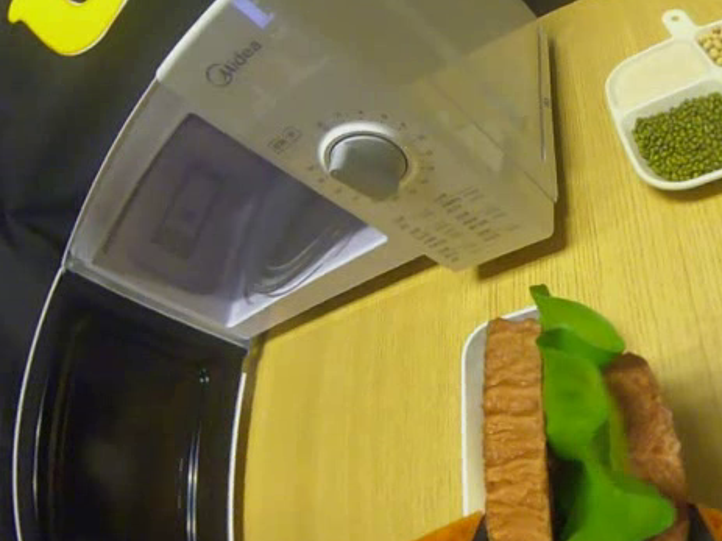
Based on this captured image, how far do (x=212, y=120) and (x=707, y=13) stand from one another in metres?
0.364

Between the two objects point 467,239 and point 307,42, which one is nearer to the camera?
point 307,42

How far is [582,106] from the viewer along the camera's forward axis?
1.088 ft

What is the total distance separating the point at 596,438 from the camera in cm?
10.4

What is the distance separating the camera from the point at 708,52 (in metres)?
0.241

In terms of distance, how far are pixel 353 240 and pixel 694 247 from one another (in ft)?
0.861

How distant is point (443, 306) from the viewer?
0.349m

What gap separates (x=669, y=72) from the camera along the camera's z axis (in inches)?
10.30

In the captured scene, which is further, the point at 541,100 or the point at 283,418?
the point at 283,418

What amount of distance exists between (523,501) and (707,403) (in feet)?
0.416

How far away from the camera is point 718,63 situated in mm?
231

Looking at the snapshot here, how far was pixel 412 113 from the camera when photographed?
215 millimetres

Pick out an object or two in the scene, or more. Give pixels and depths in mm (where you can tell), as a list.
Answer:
- white plate (473, 406)
- dial (365, 159): 234 mm

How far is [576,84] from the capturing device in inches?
13.85

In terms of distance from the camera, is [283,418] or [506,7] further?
[283,418]

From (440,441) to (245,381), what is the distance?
318mm

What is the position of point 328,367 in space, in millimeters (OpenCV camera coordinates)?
(-33, 95, 440)

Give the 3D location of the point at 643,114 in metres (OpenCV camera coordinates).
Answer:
(0.167, -0.117, 0.262)
